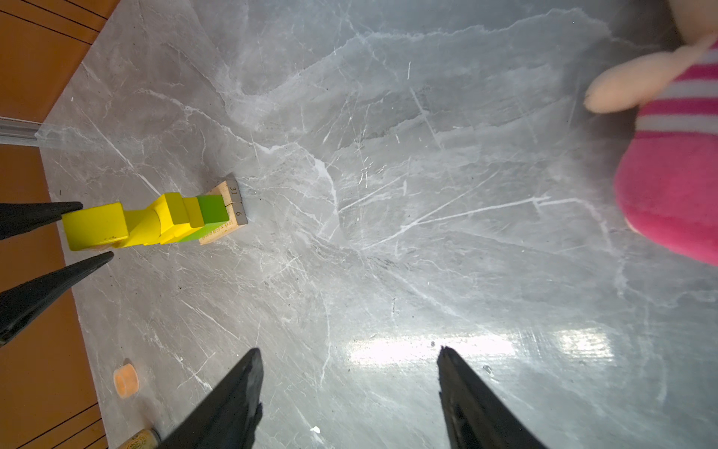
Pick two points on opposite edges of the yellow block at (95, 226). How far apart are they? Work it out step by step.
Actual size ≈ 2.8 cm
Opposite edges: (91, 208), (99, 245)
Apparent size = √((99 - 91)² + (245 - 208)²) = 38 px
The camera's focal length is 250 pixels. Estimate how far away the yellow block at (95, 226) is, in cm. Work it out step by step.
Depth = focal length · actual size / apparent size = 250 · 2.8 / 38 = 18.4 cm
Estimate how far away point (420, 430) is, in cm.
21.8
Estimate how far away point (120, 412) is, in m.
0.516
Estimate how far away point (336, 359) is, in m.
0.252
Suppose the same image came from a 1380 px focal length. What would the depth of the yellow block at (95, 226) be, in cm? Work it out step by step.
Depth = focal length · actual size / apparent size = 1380 · 2.8 / 38 = 101.7 cm
